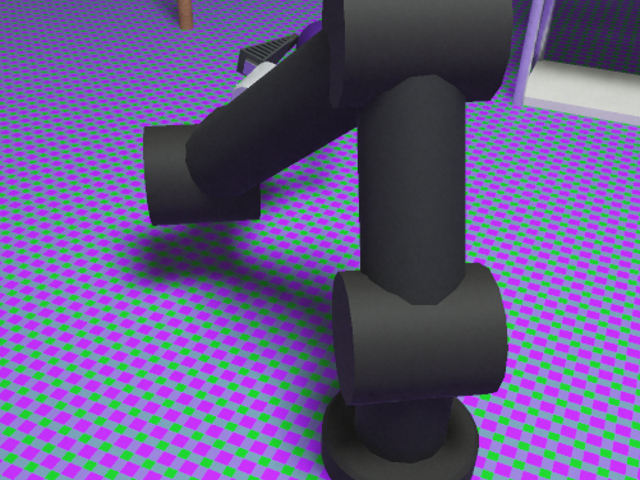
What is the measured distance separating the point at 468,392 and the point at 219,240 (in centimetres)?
43.3

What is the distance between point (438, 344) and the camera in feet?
1.653

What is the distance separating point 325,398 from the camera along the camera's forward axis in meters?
0.679

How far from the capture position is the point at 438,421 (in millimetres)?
563

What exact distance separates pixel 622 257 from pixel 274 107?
1.649 ft

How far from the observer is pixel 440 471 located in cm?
57.4

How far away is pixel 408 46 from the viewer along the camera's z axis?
0.472m

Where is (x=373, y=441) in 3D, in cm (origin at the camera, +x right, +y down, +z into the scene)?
(4.2, 15.8, 57.8)

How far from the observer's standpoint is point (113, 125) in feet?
3.690

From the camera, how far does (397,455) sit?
0.575 m

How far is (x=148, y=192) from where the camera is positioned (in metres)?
0.689

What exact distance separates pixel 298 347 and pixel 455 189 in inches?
11.46

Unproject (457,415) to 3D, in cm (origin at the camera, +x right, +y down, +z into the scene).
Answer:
(11.6, 14.7, 62.2)

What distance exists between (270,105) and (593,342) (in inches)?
16.27

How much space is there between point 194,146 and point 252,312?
19.4cm

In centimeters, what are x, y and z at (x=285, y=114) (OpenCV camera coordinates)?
(-2.7, -9.6, 57.4)

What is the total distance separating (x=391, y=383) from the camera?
507mm
